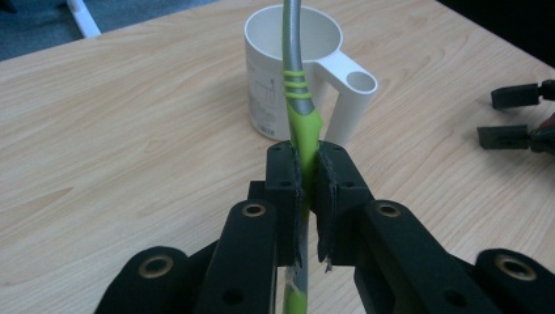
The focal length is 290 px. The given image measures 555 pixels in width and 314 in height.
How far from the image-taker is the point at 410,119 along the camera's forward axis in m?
0.313

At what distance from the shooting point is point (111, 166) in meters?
0.249

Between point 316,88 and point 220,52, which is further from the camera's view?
point 220,52

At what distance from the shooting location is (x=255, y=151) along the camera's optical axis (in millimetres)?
272

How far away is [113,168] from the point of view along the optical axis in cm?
24.9

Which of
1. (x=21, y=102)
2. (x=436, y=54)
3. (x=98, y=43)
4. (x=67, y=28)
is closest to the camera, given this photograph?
(x=21, y=102)

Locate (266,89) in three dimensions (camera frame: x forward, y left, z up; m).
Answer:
(0.226, 0.009, 0.054)

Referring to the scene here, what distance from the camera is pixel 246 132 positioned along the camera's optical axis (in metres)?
0.283

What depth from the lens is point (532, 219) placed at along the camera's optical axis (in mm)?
257

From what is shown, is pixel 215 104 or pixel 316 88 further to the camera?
pixel 215 104

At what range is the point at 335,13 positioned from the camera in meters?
0.418

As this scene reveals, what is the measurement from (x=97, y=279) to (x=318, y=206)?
0.190 metres

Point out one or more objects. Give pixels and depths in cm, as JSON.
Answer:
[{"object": "green toothbrush", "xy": [297, 105], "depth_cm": 9.6}, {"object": "white cup", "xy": [274, 79], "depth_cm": 21.2}]

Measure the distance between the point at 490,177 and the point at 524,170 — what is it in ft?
0.139

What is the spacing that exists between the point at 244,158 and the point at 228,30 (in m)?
0.203

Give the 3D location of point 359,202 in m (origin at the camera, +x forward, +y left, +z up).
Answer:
(0.079, -0.023, -0.012)

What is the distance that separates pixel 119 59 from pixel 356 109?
0.281 metres

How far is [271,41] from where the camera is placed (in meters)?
0.251
